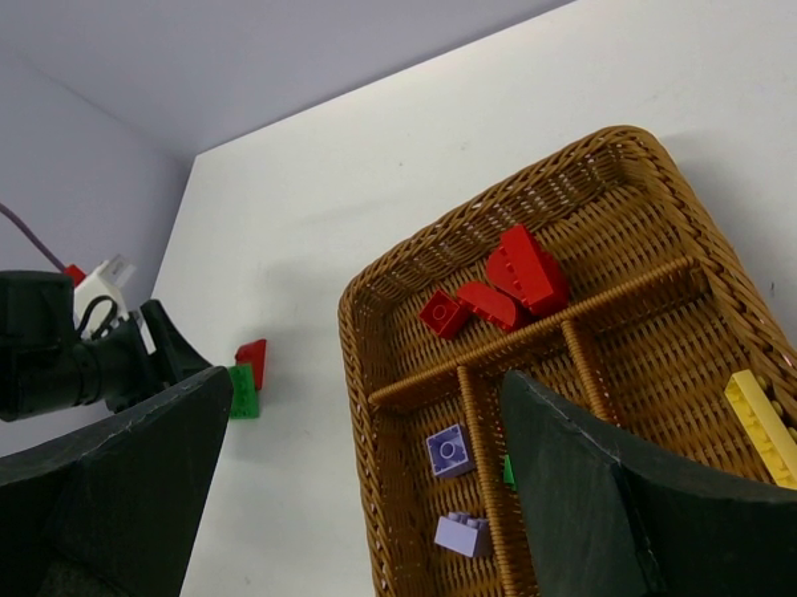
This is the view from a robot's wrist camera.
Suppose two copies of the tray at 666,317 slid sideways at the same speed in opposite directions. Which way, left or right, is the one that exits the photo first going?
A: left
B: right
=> B: right
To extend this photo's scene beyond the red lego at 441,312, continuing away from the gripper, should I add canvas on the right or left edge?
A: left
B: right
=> B: right
